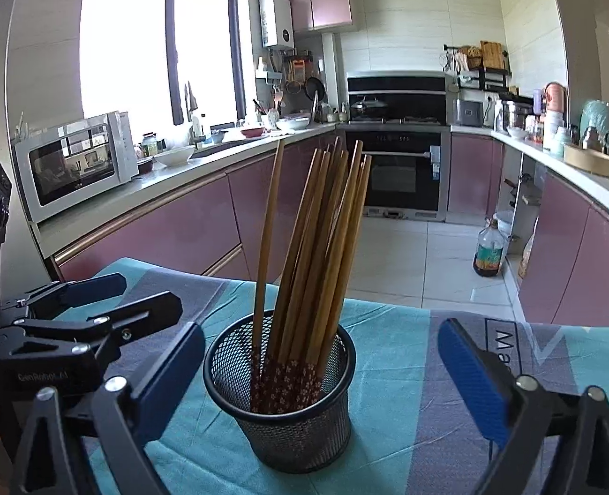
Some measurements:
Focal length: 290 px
**Question:** What is the depth value of the spot at pixel (x=435, y=173) (feet)? Round it.
**Answer:** 7 feet

**Question:** Is the spot at pixel (x=139, y=352) nearer than 1.4 feet to the camera or not?
**Answer:** Yes

**Question:** What's the distance between the spot at pixel (x=435, y=173) and the spot at pixel (x=384, y=464) (feet)? Round it.
**Answer:** 7 feet

**Question:** Farther one, the spot at pixel (x=154, y=146) or the spot at pixel (x=384, y=464)?
**Answer:** The spot at pixel (x=154, y=146)

